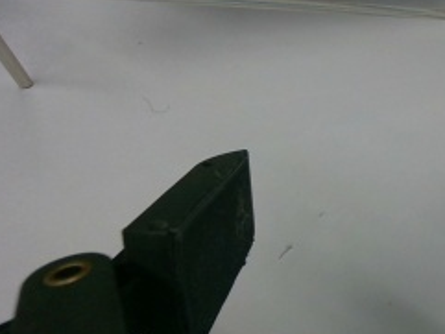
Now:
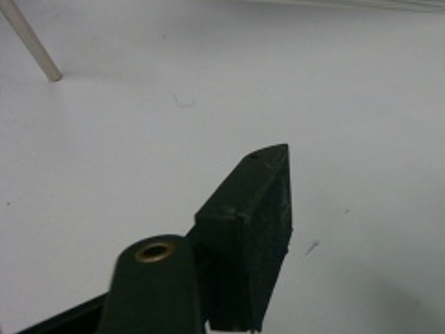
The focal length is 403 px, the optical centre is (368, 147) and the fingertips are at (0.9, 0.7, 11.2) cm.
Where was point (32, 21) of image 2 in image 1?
[2, 28]
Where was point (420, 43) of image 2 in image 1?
[398, 48]
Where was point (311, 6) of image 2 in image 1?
[288, 12]
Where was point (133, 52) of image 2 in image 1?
[108, 59]
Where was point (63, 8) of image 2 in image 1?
[35, 15]
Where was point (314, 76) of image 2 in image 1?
[291, 81]
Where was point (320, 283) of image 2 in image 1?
[292, 287]
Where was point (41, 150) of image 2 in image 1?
[9, 158]
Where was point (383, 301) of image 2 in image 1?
[371, 310]
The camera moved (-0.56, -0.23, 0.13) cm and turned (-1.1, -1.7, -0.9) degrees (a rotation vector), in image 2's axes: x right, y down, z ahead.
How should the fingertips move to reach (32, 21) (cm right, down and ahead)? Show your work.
Same point in image 1: (2, 28)
Lens distortion: small
Without the rotation = (2, 28) rotated by (1.1, 1.7, 0.9) degrees = (23, 17)
Shift in x = 23 - 32 = -9 px, too small to triangulate
Estimated depth ≈ 22.9 cm
Right of the camera ≈ -19.3 cm
Down from the camera ≈ -7.2 cm
From the fingertips = (right, down, depth) - fingertips = (-19.3, -7.2, 22.9) - (0.9, 0.7, 11.2) = (-20.2, -7.9, 11.7) cm
If I closed now, would that point be between the fingertips? no
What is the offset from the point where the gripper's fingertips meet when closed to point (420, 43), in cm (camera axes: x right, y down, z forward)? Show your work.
Same point in image 1: (398, 48)
Lens distortion: small
Without the rotation = (398, 48) rotated by (1.1, 1.7, 0.9) degrees = (412, 40)
Shift in x = 412 - 420 = -8 px, too small to triangulate
Estimated depth ≈ 21.5 cm
Right of the camera = (x - centre x) × depth / focal length = (420 - 368) × 21.5 / 403 = 2.8 cm
Down from the camera = (y - centre y) × depth / focal length = (43 - 147) × 21.5 / 403 = -5.5 cm
From the fingertips = (right, down, depth) - fingertips = (2.8, -5.5, 21.5) - (0.9, 0.7, 11.2) = (1.9, -6.2, 10.3) cm
If I closed now, would that point be between the fingertips? no
